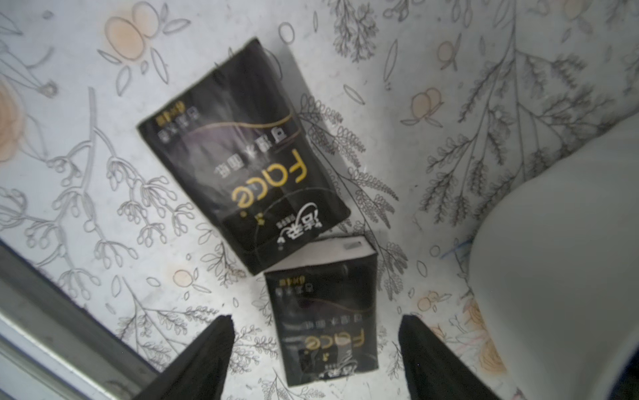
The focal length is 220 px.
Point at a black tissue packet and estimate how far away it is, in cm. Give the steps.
Location: (225, 135)
Opposite edges: (197, 205), (302, 126)
Apparent size = sqrt((302 - 197)**2 + (205 - 126)**2) = 131 px
Physical size ~ 4.3 cm
Distance = focal length * physical size / apparent size = 220 * 4.3 / 131 = 7.2 cm
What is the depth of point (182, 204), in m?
0.099
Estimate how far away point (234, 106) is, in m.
0.067
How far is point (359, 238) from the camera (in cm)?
10.6
